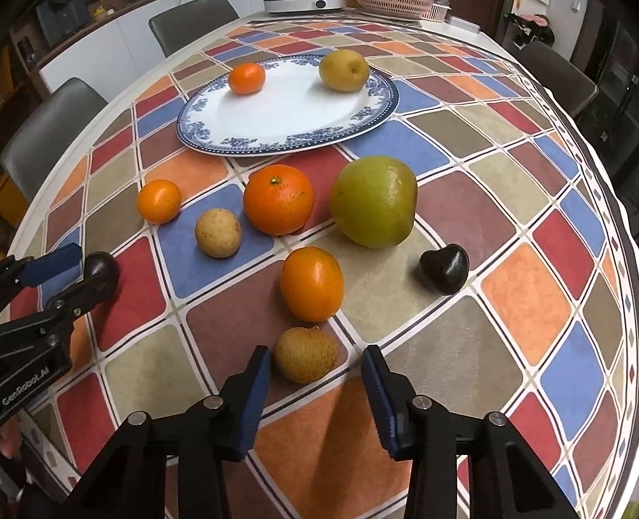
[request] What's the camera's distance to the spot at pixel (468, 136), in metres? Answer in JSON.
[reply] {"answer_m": 0.206}
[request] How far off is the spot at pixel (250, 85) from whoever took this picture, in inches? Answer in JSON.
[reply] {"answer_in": 8.9}
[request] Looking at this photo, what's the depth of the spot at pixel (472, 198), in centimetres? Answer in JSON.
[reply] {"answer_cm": 16.8}
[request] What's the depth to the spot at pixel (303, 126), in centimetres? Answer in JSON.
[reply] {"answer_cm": 20.4}
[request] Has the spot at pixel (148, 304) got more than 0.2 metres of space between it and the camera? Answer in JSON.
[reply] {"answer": false}
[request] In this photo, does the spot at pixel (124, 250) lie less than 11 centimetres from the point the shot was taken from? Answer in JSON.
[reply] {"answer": false}
